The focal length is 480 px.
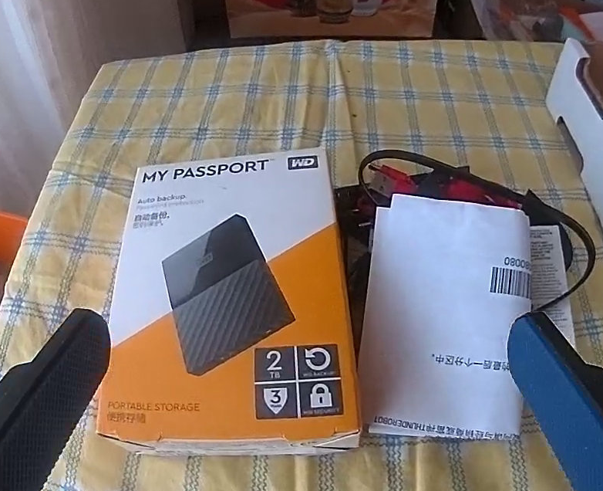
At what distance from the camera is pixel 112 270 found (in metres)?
0.253

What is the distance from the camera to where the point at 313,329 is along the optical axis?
18.5 centimetres

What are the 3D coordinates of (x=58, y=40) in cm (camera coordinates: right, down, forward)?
(-22.1, -17.7, 36.0)

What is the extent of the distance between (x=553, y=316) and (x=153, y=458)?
0.198 meters

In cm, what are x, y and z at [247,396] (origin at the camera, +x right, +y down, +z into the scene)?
(-2.0, 5.7, 17.1)

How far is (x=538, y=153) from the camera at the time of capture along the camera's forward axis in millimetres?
298

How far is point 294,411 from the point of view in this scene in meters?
0.168

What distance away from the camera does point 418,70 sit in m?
0.348

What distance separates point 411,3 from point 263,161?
21.62 inches

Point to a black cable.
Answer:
(592, 252)

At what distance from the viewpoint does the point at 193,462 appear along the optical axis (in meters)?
0.194

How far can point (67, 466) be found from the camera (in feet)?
0.623

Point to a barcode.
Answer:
(510, 282)

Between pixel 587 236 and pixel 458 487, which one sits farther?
pixel 587 236

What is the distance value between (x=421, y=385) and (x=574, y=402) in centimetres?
12.5

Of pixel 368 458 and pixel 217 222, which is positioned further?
pixel 217 222

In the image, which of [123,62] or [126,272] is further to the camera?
[123,62]

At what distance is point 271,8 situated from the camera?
0.643 m

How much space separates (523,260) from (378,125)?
0.499 feet
